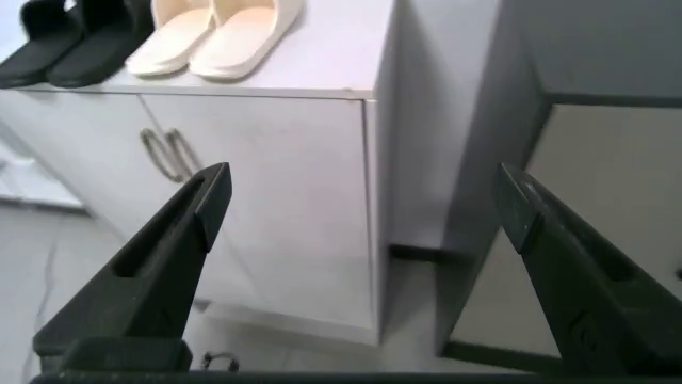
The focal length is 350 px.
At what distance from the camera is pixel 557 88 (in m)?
0.343

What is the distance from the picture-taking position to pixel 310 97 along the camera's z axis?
16.02 inches

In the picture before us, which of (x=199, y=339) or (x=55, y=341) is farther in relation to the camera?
(x=199, y=339)

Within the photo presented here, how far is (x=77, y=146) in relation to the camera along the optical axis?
22.61 inches

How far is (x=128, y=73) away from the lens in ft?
1.436

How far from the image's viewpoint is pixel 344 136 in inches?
17.60

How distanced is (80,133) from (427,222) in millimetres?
808

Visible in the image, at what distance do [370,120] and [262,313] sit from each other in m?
0.812

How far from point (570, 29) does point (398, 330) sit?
85.0 centimetres

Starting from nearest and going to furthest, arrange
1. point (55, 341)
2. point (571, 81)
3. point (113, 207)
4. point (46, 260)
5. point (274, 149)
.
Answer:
point (55, 341) < point (571, 81) < point (274, 149) < point (113, 207) < point (46, 260)

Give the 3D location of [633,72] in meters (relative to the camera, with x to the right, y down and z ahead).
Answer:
(0.298, -0.121, 0.348)

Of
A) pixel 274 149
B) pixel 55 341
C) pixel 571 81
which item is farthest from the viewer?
pixel 274 149

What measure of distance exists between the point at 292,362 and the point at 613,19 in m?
0.994

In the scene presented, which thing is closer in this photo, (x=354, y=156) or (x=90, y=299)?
(x=90, y=299)

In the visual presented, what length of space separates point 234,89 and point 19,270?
1.240 metres

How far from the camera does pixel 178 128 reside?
19.14 inches

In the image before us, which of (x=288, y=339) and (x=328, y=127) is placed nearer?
(x=328, y=127)

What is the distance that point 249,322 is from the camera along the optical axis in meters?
1.024

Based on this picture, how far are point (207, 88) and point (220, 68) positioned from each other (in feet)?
0.122

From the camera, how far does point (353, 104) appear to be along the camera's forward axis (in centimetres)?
40.4

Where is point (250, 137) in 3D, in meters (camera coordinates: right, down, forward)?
(-0.121, -0.074, 0.475)

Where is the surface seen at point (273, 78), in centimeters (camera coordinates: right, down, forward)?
(-7.7, -13.1, 40.5)

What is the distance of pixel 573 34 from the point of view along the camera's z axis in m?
0.385
